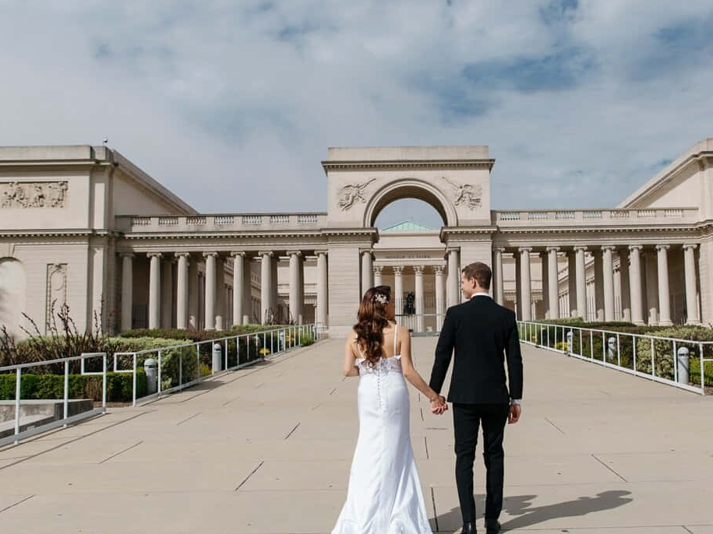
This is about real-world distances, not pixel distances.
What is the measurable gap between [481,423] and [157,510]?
2.95 metres

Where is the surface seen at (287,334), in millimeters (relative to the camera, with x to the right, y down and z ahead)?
(-3279, 3275, 33510)

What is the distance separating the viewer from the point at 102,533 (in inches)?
213

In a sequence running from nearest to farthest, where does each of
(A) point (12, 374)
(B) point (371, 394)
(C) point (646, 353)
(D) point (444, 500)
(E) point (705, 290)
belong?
1. (B) point (371, 394)
2. (D) point (444, 500)
3. (A) point (12, 374)
4. (C) point (646, 353)
5. (E) point (705, 290)

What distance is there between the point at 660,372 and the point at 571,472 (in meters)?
10.1

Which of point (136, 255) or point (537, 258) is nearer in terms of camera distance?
point (136, 255)

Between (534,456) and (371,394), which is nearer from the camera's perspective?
(371,394)

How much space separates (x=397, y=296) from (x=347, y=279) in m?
29.0

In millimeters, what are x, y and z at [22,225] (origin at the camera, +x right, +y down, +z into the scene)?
(-21815, -2705, 47536)

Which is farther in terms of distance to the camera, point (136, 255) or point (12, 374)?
point (136, 255)

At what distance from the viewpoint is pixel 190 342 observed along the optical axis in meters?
16.9

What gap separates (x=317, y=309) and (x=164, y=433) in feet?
130

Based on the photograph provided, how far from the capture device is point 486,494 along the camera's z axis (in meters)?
5.32

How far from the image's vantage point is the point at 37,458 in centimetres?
874

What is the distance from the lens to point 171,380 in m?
16.1

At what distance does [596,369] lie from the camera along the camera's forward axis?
61.2ft

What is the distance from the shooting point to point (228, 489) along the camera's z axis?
22.2ft

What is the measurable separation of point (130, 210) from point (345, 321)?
19067 millimetres

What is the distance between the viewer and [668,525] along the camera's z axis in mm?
4984

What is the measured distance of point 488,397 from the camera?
193 inches

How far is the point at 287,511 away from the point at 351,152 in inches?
1751

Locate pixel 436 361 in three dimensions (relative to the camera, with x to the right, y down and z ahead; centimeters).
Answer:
(61, 72, 512)

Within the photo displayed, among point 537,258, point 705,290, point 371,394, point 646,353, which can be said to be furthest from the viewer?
point 537,258
